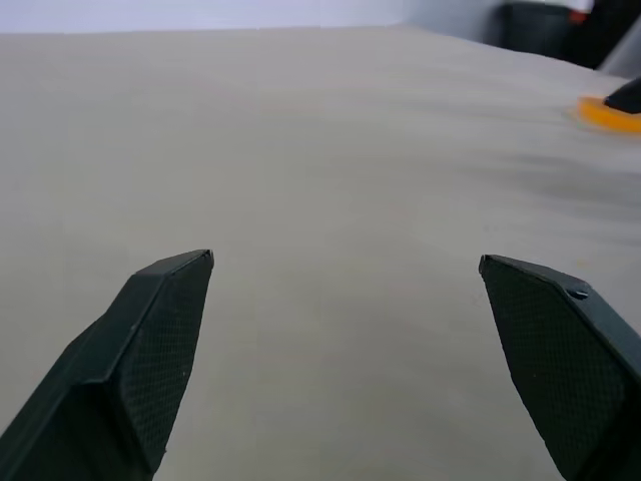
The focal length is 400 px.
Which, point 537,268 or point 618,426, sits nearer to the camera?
point 618,426

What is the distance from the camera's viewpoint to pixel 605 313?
0.069 metres

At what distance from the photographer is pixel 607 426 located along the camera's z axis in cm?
6.1

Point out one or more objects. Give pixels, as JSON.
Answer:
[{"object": "orange liquid", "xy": [607, 113]}]

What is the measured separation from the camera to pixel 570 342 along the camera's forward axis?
6.9 cm

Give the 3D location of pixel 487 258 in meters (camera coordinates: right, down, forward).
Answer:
(0.045, 0.004, 0.106)

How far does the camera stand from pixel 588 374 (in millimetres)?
64

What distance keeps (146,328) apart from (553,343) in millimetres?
73

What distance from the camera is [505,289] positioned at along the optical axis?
0.306ft

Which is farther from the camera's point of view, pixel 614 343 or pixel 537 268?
pixel 537 268

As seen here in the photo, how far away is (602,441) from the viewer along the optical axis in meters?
0.061

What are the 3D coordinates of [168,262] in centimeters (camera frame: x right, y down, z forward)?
(-3.3, 0.4, 8.6)

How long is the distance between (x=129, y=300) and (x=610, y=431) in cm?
8.1

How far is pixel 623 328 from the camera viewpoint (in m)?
0.066

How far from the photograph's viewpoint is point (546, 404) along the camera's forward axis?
0.245ft

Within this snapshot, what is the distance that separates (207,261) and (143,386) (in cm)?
4.1

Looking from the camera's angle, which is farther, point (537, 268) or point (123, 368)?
point (537, 268)

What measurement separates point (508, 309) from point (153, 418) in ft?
0.255
